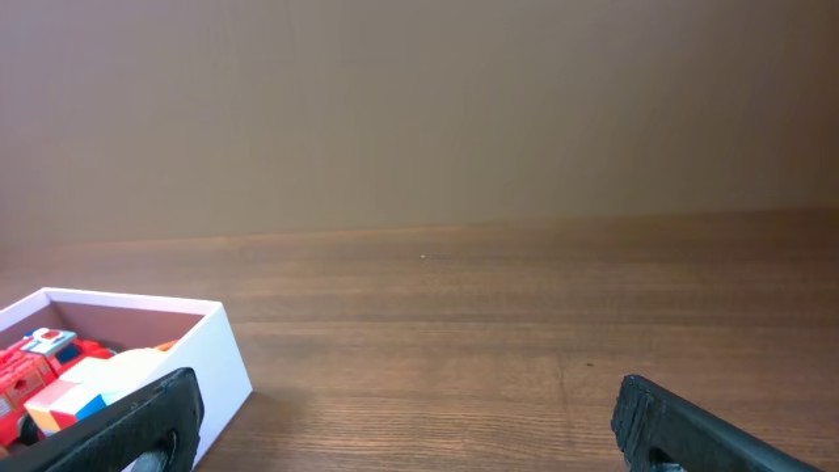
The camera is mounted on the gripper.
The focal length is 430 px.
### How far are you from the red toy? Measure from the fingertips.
about 14.4 inches

